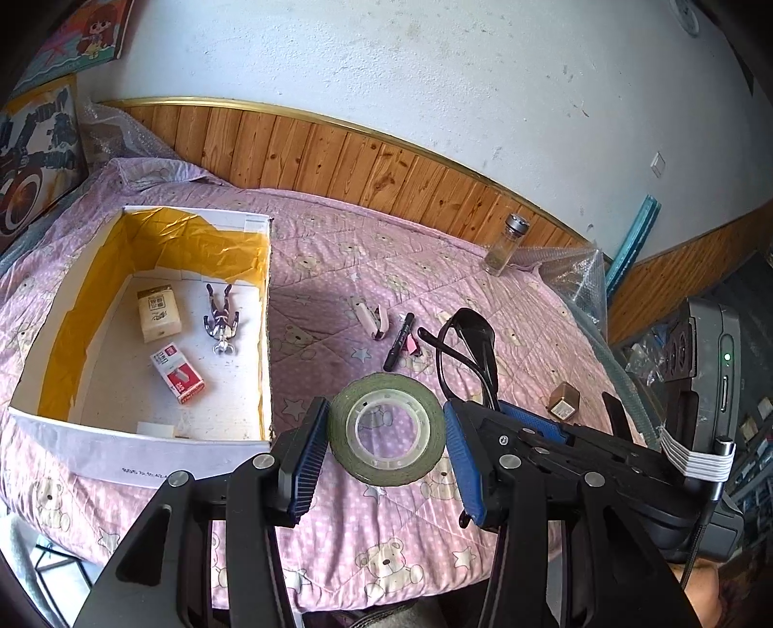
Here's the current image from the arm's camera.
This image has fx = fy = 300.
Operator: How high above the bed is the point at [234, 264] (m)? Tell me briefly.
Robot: Its height is 0.039 meters.
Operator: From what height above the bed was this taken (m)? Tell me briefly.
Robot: The camera is at 0.291 meters.
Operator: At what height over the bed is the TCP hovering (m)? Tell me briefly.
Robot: The drop is 0.185 meters.
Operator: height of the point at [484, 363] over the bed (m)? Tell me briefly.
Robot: Its height is 0.188 meters.
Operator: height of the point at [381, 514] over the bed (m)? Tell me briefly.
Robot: Its height is 0.000 meters.
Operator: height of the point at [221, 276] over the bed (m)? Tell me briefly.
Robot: It's 0.016 meters up.
